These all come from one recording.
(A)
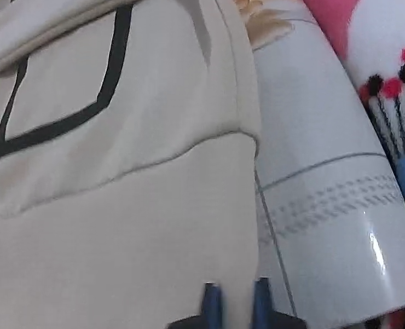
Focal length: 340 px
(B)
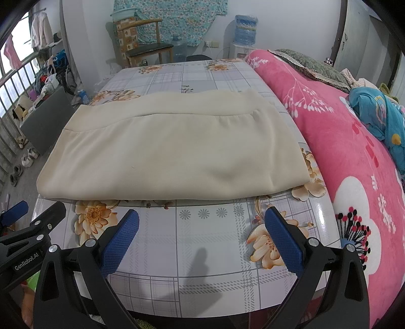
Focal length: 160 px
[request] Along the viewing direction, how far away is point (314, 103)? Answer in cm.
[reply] Point (314, 103) sits about 31.9 centimetres away.
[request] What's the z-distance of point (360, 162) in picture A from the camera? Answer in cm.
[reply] 13.2 centimetres.
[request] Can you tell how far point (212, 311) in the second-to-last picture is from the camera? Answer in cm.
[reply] About 9.9 centimetres from the camera.
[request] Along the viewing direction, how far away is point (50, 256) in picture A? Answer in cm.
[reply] About 16.3 centimetres.
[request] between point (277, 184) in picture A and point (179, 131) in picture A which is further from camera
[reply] I'd go with point (179, 131) in picture A.
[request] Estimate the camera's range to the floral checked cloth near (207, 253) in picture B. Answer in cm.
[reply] 17.0 centimetres.
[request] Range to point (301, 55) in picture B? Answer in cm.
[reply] Estimated at 46.4 centimetres.
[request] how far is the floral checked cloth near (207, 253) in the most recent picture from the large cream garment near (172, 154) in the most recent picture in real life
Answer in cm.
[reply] Looks like 13.6 centimetres.
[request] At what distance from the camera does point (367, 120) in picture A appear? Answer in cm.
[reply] It's 14.6 centimetres away.
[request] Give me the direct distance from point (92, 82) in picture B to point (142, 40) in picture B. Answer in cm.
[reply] Roughly 77.5 centimetres.
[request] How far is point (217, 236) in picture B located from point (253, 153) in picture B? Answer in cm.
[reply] roughly 12.4 centimetres
